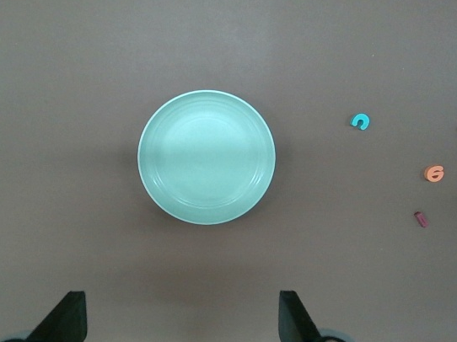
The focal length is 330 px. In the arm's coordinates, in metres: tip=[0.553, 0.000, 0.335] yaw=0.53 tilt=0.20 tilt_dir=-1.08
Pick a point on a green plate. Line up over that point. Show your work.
Green plate: at (206, 155)
Where the gripper would land: (198, 152)
Gap right in the picture ≈ 0.013 m
Gap up in the picture ≈ -0.004 m
Picture right, in the arm's axes = (cos(yaw), sin(yaw)) = (cos(0.53), sin(0.53)) = (0.863, 0.506)
Picture up, in the arm's axes = (-sin(yaw), cos(yaw)) = (-0.506, 0.863)
Move = gap right × picture right + gap up × picture up = 0.013 × (0.863, 0.506) + (-0.004) × (-0.506, 0.863) = (0.013, 0.003) m
Goal = tip + move = (0.553, 0.000) + (0.013, 0.003) = (0.566, 0.003) m
Length of the move = √(0.013² + 0.003²) = 0.013 m
Lined up already (within 0.02 m)? 0.013 < 0.02, so yes
